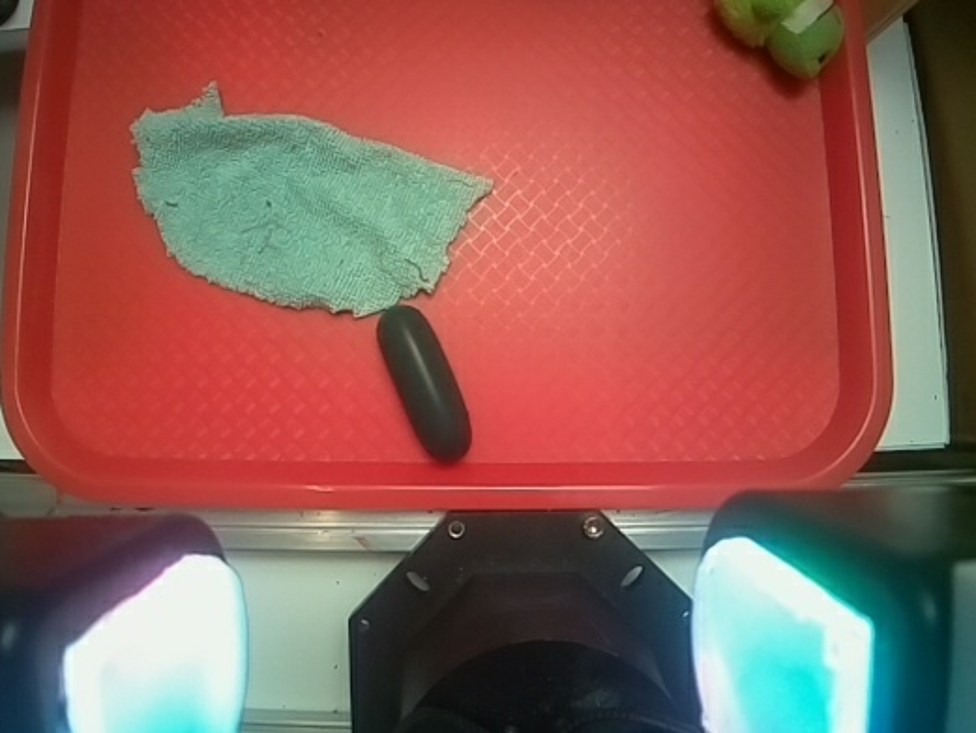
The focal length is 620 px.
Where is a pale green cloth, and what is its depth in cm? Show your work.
Location: (293, 212)
Opposite edges: (138, 159), (449, 264)
Size in pixels = sqrt((449 - 138)^2 + (264 - 159)^2) = 328 px
Physical size: about 15.8 cm
Distance = focal length * physical size / size in pixels = 620 * 15.8 / 328 = 29.9 cm
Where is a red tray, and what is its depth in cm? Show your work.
Location: (64, 430)
Opposite edges: (14, 196), (877, 196)
Size in pixels = 877 - 14 = 863 px
Physical size: about 40.9 cm
Distance = focal length * physical size / size in pixels = 620 * 40.9 / 863 = 29.4 cm
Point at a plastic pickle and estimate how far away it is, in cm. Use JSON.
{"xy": [426, 385], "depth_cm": 26.8}
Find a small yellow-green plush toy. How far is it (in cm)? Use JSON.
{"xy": [778, 2], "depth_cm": 27.8}
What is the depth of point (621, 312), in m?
0.29
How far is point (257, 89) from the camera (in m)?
0.30
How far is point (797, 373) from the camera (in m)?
0.28
